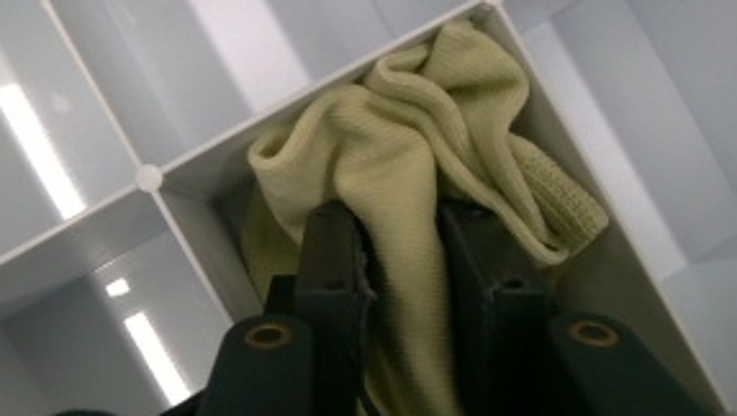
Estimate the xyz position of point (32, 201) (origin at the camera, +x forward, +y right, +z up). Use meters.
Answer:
(0.127, -0.078, 0.001)

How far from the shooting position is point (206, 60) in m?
0.133

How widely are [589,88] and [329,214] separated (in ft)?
0.298

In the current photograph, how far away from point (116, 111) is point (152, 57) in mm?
54

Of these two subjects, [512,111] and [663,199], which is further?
[663,199]

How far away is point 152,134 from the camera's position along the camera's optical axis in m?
0.130

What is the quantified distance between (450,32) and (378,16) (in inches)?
2.23

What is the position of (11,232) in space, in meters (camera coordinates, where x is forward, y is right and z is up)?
(0.126, -0.083, -0.006)

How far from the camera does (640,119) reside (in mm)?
143

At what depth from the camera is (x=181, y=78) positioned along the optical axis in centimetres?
13.2

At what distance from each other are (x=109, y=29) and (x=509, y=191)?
102mm

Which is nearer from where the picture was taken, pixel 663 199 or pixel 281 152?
pixel 281 152

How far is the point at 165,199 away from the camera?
8.1 centimetres

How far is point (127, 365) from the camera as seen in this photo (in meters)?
0.128

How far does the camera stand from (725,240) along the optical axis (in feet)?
0.471

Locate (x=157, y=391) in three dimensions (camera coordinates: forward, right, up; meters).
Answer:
(0.129, -0.049, -0.043)

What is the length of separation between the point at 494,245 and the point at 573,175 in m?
0.025

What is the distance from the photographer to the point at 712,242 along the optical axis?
0.470 feet

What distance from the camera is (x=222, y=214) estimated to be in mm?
122

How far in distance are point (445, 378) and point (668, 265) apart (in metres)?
0.093

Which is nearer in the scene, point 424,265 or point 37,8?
point 424,265
